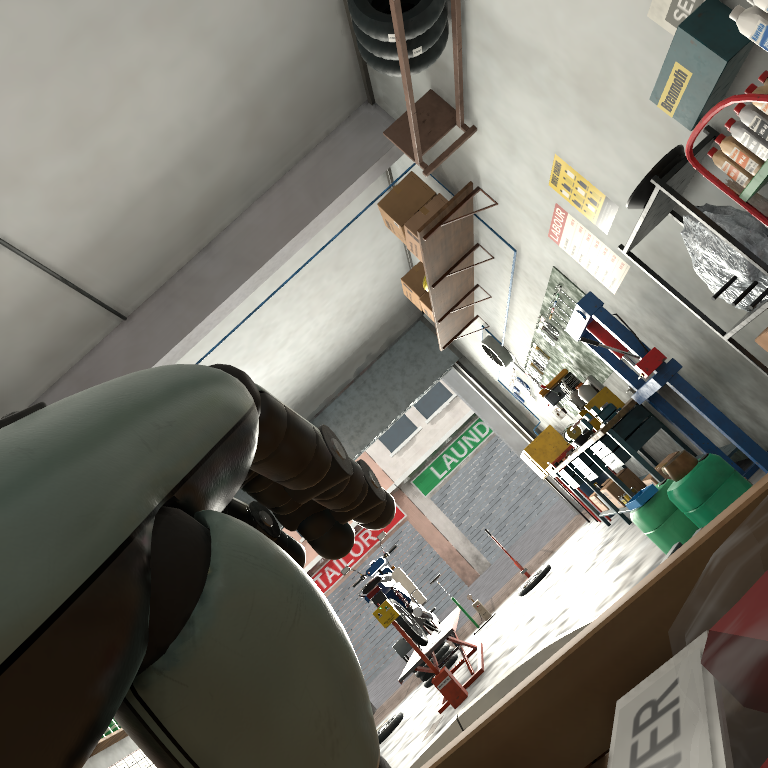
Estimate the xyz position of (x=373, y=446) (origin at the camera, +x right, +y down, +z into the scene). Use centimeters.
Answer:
(-34.7, 206.7, 2260.6)

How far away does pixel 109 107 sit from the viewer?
384.8 cm

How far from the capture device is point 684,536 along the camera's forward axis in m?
3.542

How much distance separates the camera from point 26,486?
73mm

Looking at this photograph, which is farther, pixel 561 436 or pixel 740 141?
pixel 561 436

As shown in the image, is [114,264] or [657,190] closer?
[657,190]

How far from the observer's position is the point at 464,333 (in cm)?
949.0

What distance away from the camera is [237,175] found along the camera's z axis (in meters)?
5.093

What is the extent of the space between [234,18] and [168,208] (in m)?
1.374

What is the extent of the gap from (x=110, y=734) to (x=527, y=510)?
17.272 meters

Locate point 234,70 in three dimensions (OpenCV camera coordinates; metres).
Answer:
(-0.942, -1.976, 4.308)

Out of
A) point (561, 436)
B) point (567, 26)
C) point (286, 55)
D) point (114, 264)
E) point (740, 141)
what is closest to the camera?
point (740, 141)

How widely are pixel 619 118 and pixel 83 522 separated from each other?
353.1cm

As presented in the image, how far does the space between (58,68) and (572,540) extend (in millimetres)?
8211

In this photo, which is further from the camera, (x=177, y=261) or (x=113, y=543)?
(x=177, y=261)

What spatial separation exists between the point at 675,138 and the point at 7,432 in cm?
334.9

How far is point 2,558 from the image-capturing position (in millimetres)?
64

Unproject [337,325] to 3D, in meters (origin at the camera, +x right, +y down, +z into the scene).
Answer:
(-0.594, -0.747, 8.726)

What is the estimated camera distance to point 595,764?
235 mm

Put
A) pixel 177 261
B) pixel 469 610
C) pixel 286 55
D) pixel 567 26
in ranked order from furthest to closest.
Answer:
1. pixel 469 610
2. pixel 177 261
3. pixel 286 55
4. pixel 567 26

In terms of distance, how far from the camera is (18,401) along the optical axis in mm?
5219

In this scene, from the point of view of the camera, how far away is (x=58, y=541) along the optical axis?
69mm

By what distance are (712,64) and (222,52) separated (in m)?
2.932
